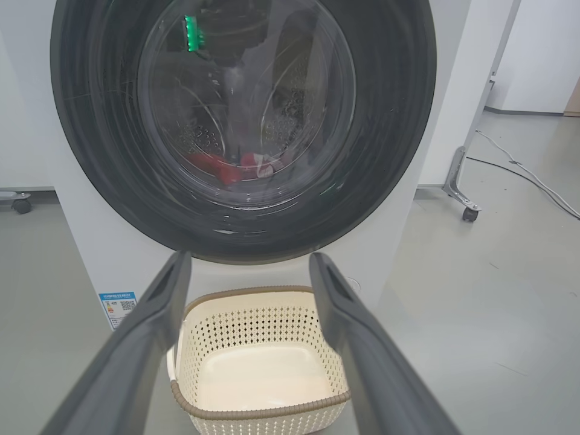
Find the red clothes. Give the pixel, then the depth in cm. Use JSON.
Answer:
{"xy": [222, 166], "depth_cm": 50.8}

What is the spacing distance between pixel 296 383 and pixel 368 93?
0.48 meters

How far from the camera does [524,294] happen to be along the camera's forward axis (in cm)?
81.5

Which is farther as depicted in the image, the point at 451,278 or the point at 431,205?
the point at 431,205

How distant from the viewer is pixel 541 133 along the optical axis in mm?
2281

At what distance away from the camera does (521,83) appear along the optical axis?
277.7cm

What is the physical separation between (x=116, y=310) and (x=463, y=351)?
2.284 ft

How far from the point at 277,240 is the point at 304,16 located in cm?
30.5

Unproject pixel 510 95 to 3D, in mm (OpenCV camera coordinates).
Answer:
(2038, -1133, 2850)

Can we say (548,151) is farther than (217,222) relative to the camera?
Yes

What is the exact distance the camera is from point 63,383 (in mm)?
477

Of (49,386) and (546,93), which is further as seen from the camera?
(546,93)

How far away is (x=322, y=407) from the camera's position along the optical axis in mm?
366

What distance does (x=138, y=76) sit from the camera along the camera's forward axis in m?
0.35

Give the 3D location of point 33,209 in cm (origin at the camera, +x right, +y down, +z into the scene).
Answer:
(-89.7, -2.5, 91.8)

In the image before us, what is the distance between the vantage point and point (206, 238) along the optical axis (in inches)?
16.89

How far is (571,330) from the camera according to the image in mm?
717

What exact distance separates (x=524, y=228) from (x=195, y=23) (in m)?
1.24

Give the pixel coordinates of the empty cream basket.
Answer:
[255, 414]
